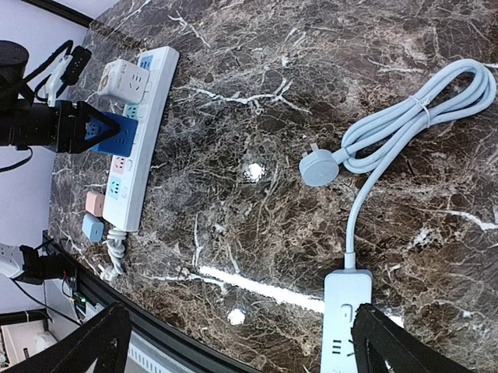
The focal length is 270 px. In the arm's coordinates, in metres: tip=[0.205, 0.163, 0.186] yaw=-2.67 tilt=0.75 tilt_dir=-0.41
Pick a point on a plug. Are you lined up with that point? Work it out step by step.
Plug: pixel (319, 167)
Going straight down, the gripper lands at: (336, 256)
Gap right in the image ≈ -0.009 m
Gap up in the image ≈ 0.084 m
Image right, in the arm's axes = (cos(yaw), sin(yaw)) = (cos(-2.67), sin(-2.67)) = (-0.891, -0.454)
Image up, in the arm's axes = (-sin(yaw), cos(yaw)) = (0.454, -0.891)
Move = gap right × image right + gap up × image up = -0.009 × (-0.891, -0.454) + 0.084 × (0.454, -0.891) = (0.046, -0.071) m
New position = tip + move = (0.205, 0.163) + (0.046, -0.071) = (0.251, 0.092) m
Distance to move = √(0.046² + (-0.071)²) = 0.085 m
Lined up (within 0.02 m)? 0.085 ≥ 0.02, so no
